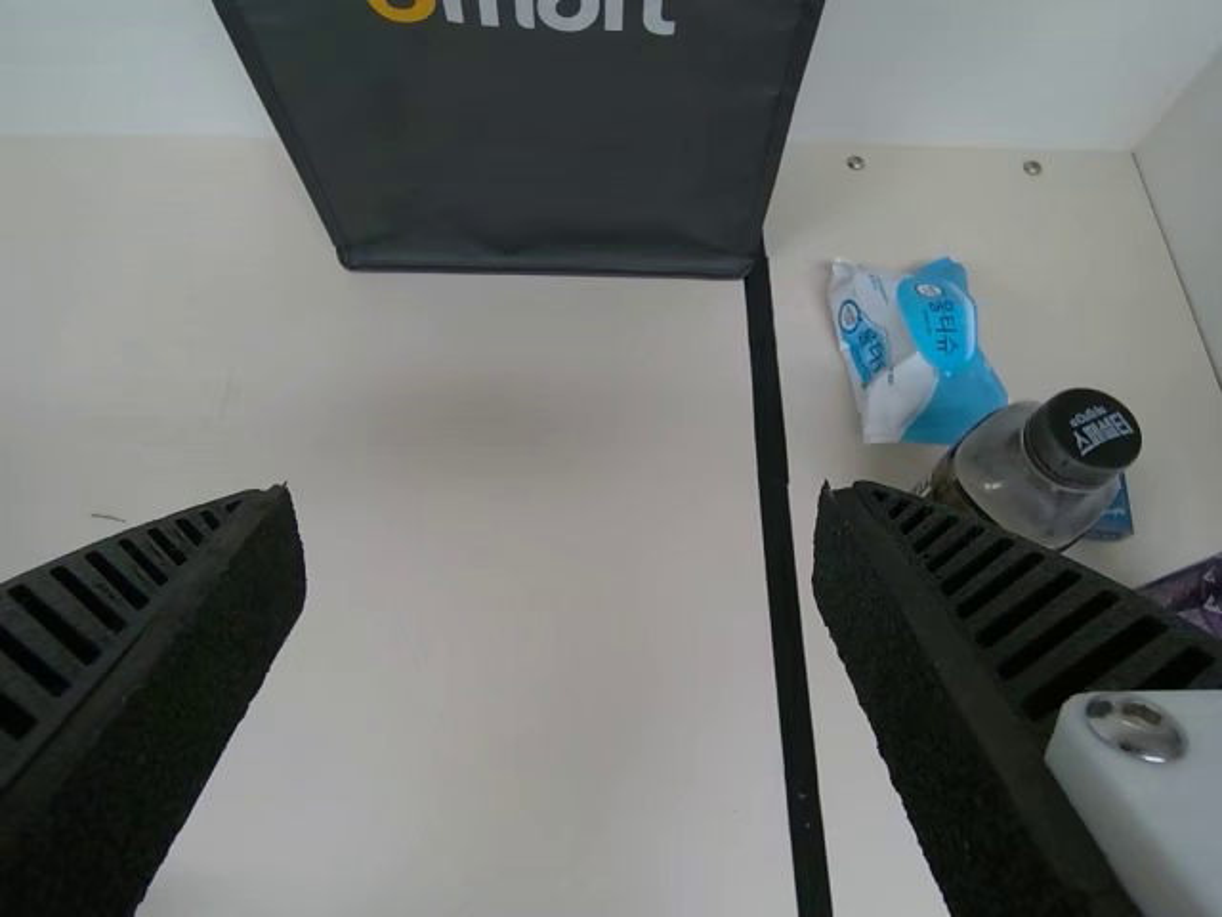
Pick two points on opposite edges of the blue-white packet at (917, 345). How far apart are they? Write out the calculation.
Real size: about 7.9 cm
Opposite edges: (846, 364), (976, 330)
Size in pixels = sqrt((976 - 846)^2 + (364 - 330)^2) = 134 px
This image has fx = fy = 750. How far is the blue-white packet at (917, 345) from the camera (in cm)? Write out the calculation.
Distance = focal length * real size / size in pixels = 750 * 7.9 / 134 = 44.2 cm
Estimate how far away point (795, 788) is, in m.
0.400
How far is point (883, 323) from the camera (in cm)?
46.8
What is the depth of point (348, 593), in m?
0.440
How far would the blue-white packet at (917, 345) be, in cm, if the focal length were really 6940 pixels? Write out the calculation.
Distance = focal length * real size / size in pixels = 6940 * 7.9 / 134 = 409.1 cm
